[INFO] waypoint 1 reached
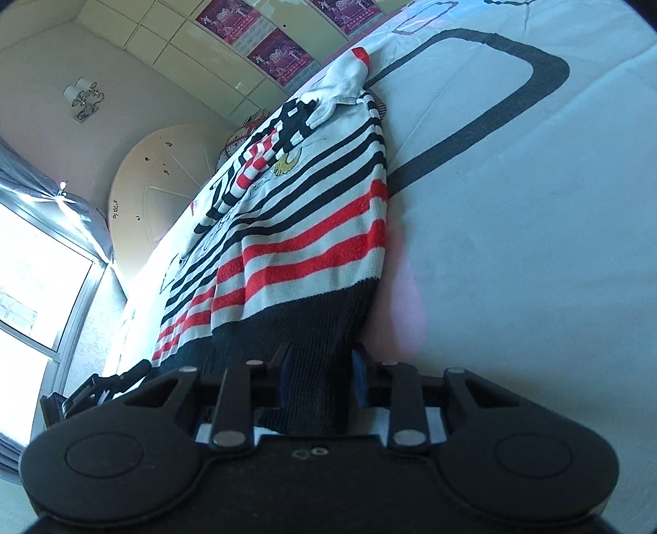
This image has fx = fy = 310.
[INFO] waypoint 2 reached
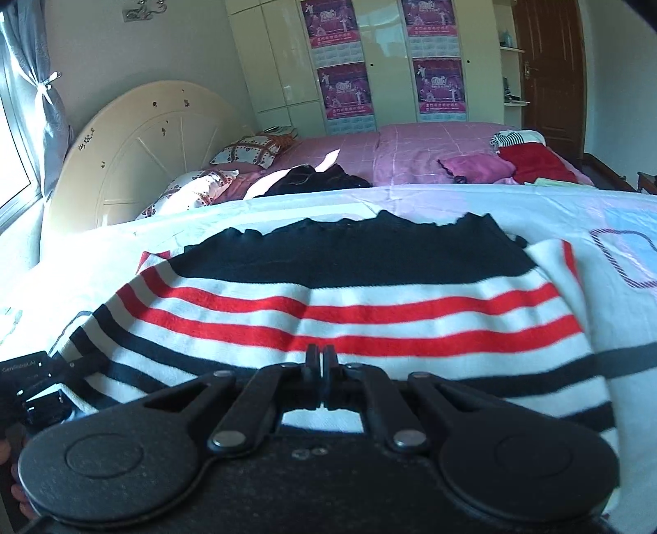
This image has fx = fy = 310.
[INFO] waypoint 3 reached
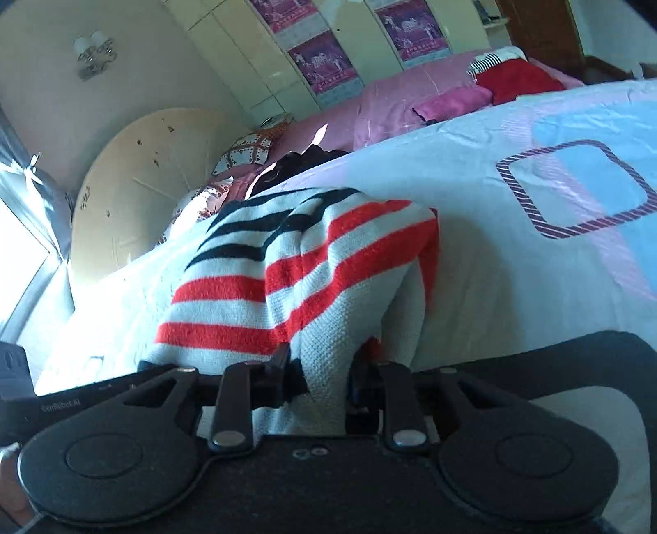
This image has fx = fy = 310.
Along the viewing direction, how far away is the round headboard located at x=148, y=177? Roughly 54.0 in
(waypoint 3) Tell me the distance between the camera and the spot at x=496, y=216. Roughly 7.4 in
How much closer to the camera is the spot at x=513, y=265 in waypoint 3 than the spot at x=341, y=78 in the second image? 73.1 in
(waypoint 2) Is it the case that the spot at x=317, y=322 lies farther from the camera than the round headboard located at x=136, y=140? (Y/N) N
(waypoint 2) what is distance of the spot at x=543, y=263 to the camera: Roughly 8.3 in
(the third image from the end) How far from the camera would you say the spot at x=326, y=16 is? Roughly 72.2 in
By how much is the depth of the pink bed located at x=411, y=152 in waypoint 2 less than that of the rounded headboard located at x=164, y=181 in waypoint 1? 17.6 in
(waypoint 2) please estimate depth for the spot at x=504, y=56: Roughly 71.8 in
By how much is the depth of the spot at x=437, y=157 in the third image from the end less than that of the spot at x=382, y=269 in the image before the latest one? 2.6 in
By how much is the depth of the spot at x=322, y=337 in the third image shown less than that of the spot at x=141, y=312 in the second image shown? 6.7 in
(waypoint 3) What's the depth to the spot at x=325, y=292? Roughly 5.0 in
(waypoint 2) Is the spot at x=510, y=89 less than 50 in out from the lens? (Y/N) N
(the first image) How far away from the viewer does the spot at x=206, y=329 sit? Roughly 12.1 in
